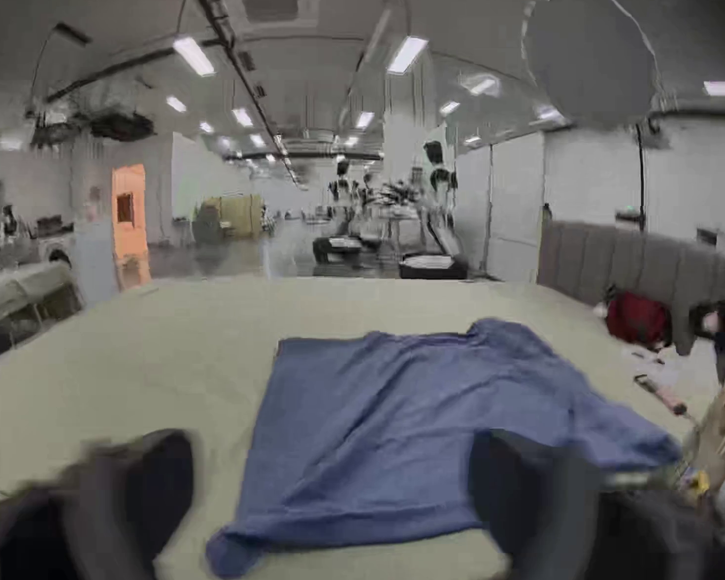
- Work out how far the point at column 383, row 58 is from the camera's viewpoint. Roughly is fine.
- 5.4 m
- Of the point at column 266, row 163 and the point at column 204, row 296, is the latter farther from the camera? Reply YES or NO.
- NO
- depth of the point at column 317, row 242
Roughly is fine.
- 4.0 m
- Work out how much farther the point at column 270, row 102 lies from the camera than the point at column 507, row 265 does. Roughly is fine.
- 4.0 m
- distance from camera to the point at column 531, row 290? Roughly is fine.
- 1.2 m
